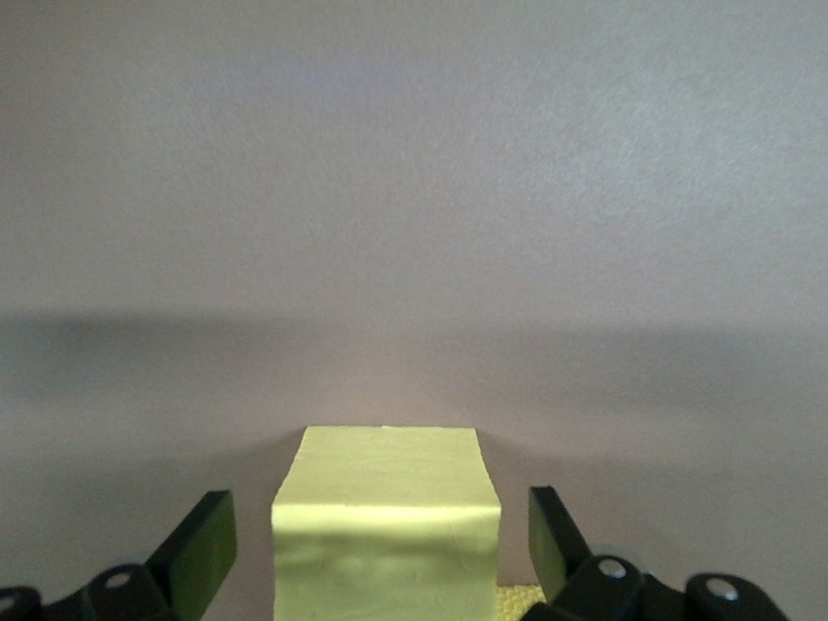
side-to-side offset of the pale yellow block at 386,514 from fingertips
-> 0.002 metres right
